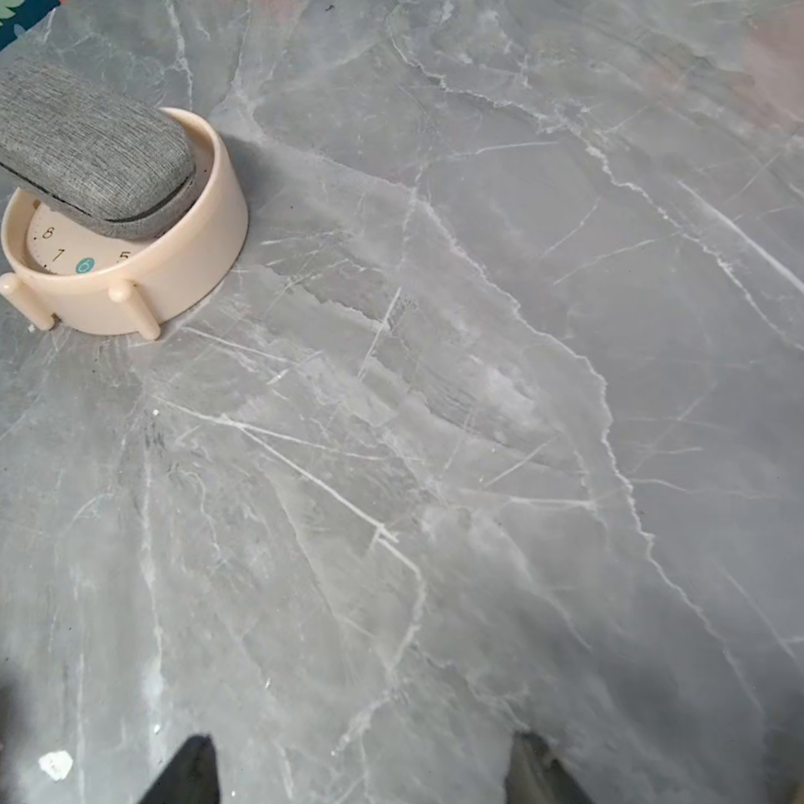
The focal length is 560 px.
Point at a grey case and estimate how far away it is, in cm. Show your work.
Pixel: (88, 150)
Opposite edges: (43, 199), (107, 89)
Span in pixels = sqrt((107 - 43)^2 + (199 - 89)^2) = 127 px
Physical span ≈ 5.9 cm
Depth = focal length * physical span / span in pixels = 560 * 5.9 / 127 = 26.0 cm
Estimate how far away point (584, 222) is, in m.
0.262
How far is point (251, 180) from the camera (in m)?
0.330
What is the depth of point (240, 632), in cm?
20.6
